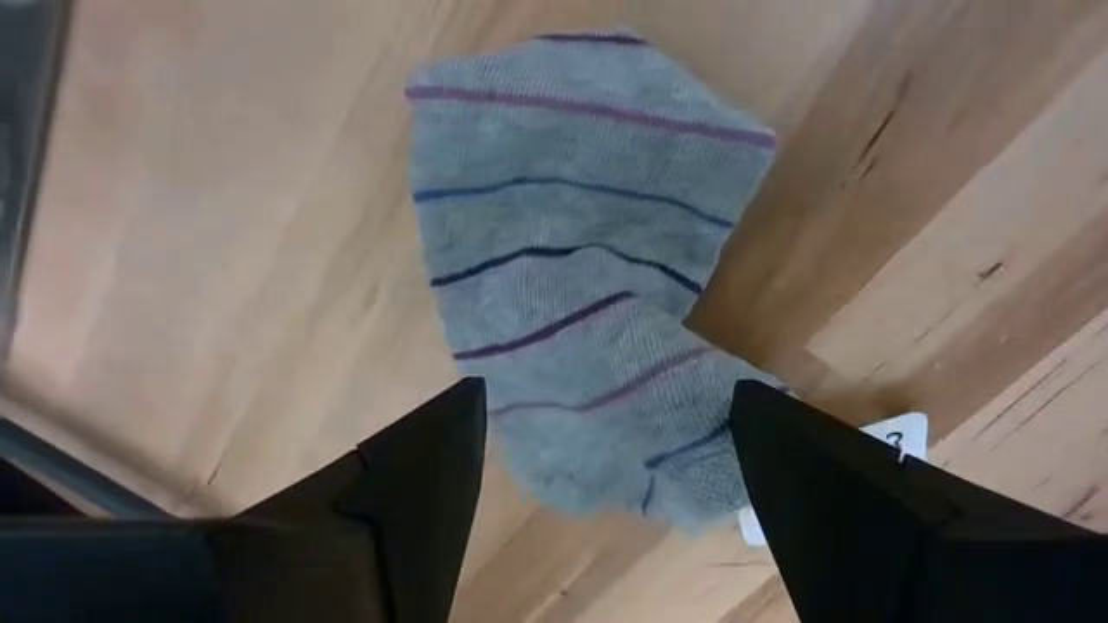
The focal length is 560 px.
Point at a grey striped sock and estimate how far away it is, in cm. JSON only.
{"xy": [580, 296], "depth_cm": 13.0}
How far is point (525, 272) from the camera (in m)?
0.133
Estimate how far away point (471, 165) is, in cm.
12.7
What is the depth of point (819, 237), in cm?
14.0
